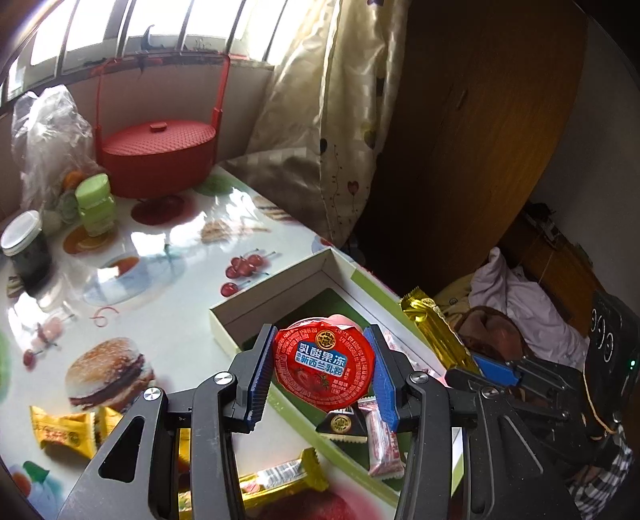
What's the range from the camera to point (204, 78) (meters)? ~0.40 m
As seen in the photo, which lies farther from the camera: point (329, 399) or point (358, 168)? Point (358, 168)
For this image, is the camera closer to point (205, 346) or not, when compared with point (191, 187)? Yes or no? Yes
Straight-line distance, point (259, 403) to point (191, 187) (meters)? ~0.36 m
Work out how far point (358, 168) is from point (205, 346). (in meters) ~0.58 m
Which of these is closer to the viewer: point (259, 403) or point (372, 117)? Point (259, 403)
